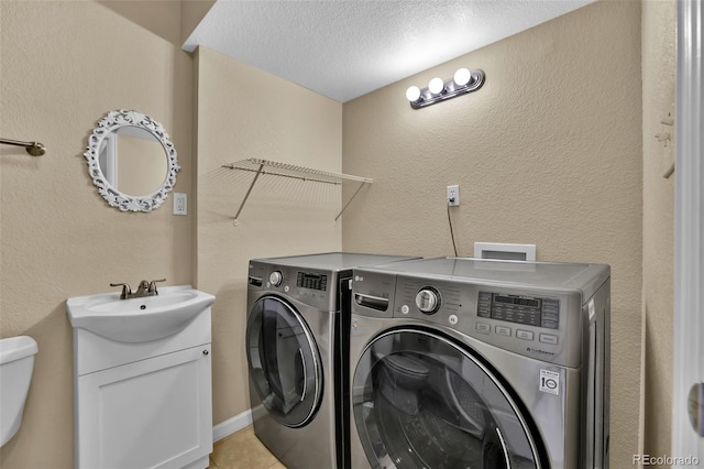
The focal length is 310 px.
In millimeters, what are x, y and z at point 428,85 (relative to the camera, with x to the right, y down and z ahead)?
(501, -977, 2020)

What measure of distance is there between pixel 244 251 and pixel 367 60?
1.46m

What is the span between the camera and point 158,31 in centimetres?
174

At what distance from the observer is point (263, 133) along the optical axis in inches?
82.9

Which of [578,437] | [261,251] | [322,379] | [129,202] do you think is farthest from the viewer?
[261,251]

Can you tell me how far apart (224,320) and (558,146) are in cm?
210

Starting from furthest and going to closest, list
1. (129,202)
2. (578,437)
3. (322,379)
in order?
(129,202) → (322,379) → (578,437)

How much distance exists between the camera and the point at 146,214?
169 cm

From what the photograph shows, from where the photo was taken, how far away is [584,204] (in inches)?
57.9

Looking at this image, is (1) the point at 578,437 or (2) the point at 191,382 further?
(2) the point at 191,382

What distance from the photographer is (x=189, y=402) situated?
5.10 feet

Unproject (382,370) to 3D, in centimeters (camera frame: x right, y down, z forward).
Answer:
(11, 49, 111)

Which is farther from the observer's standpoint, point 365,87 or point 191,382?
point 365,87

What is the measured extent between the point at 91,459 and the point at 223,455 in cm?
64

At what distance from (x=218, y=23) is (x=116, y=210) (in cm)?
112

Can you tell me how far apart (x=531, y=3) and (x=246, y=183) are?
71.5 inches

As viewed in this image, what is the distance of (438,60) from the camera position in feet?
6.40

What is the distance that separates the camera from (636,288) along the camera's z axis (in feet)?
4.39

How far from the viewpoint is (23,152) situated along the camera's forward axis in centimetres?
134

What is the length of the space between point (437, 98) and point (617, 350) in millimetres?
1641

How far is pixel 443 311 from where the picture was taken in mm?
937

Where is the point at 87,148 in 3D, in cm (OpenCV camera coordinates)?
(-128, -42, 149)
